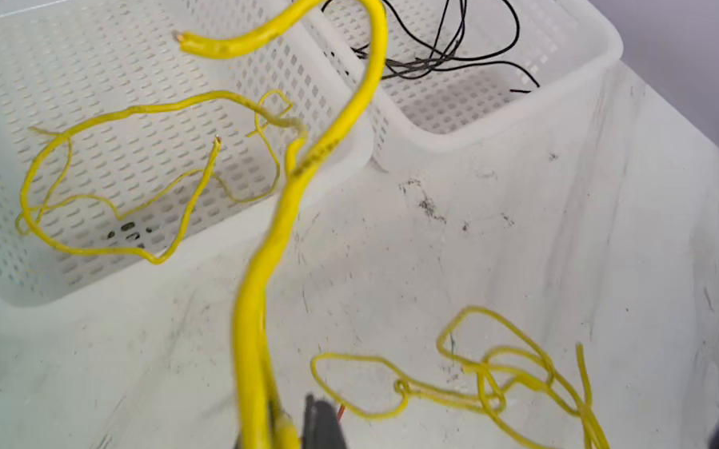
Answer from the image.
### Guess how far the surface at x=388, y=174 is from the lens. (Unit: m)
0.494 m

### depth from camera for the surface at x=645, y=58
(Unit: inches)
28.4 in

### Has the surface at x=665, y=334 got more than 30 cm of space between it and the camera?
yes

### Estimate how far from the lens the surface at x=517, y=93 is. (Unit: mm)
578 mm

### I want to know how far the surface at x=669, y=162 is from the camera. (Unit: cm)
60.4 cm

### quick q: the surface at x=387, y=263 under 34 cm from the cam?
no

